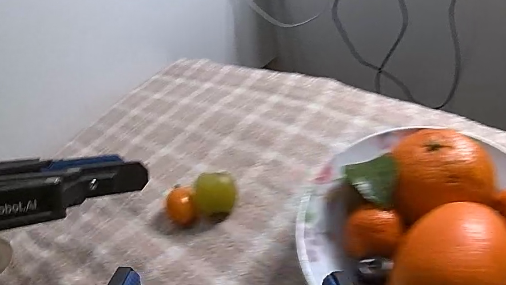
- With x increasing to the right across the image, is the x-coordinate of the green leaf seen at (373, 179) less than that of the green grape seen at (214, 189)?
- No.
- A curtain drawn sideways across the camera's view hides the green leaf sooner than the green grape seen at (214, 189). Was it drawn from the right or left?
- Right.
